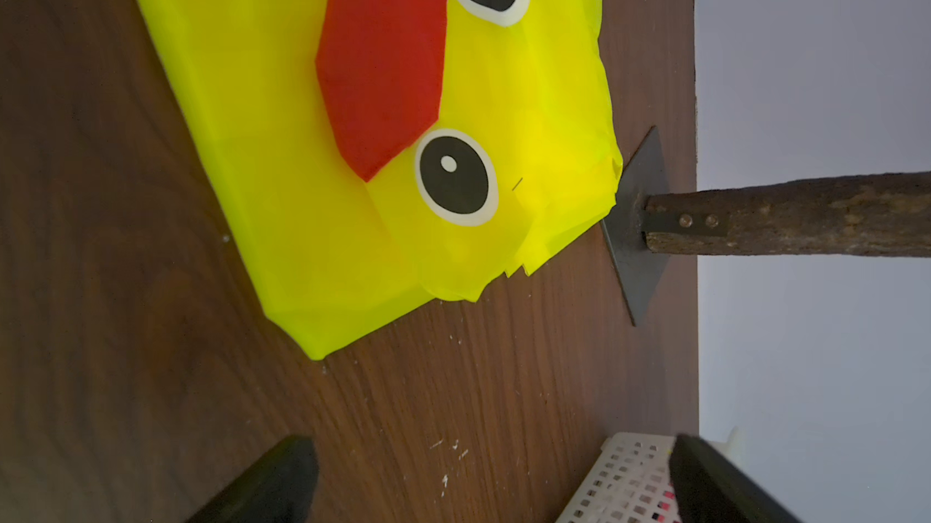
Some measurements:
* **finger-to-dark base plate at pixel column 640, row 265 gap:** 0.332 m.
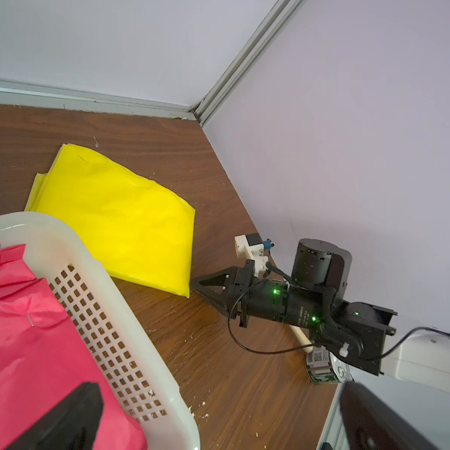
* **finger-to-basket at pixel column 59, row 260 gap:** 0.203 m.
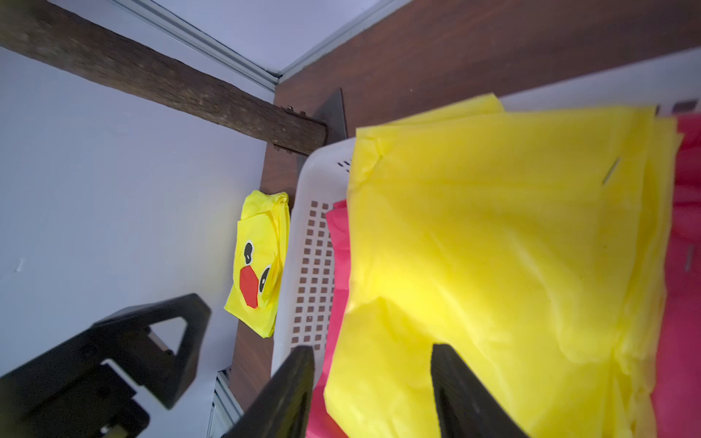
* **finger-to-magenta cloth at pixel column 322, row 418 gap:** 0.168 m.
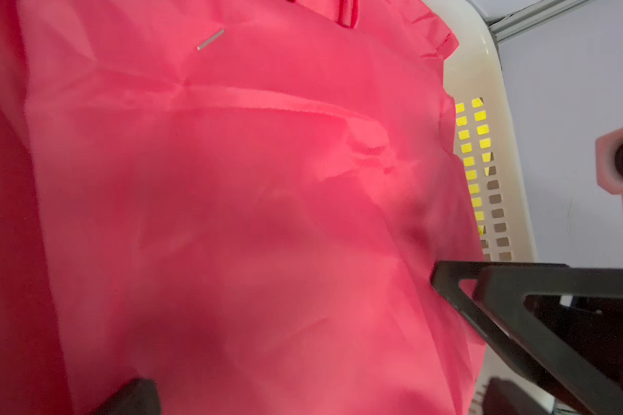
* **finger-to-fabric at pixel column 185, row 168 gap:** 0.067 m.
